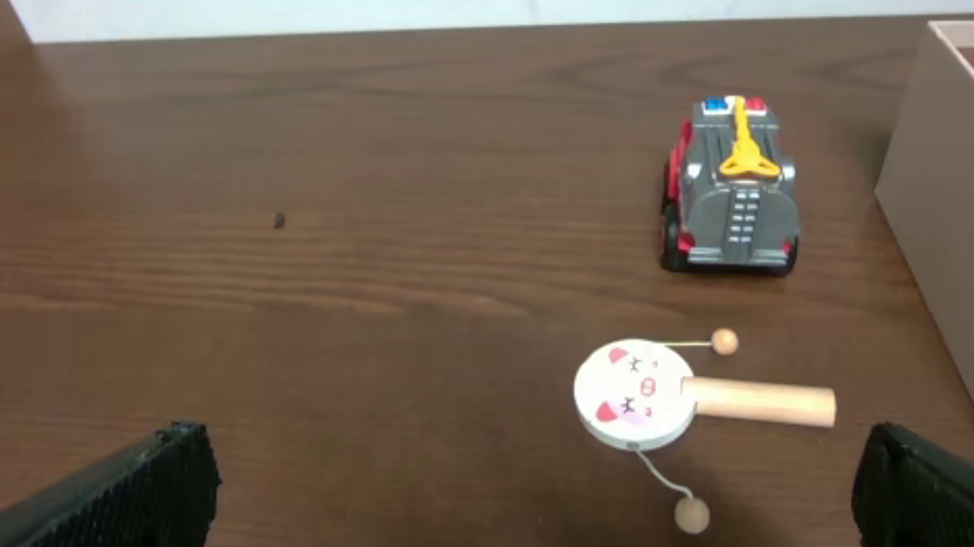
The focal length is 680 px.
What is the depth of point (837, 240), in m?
0.357
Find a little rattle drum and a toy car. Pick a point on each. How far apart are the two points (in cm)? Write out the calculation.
Little rattle drum: at (639, 392), depth ≈ 28.1 cm
Toy car: at (733, 188), depth ≈ 30.2 cm
Difference across the image ≈ 9.7 cm
Depth difference = 30.2 − 28.1 = 2.1 cm
Straight-line distance = √(difference across the image² + depth difference²) = √(9.7² + 2.1²) = 9.9 cm
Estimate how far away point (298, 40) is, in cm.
62.6
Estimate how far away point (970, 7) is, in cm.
57.1
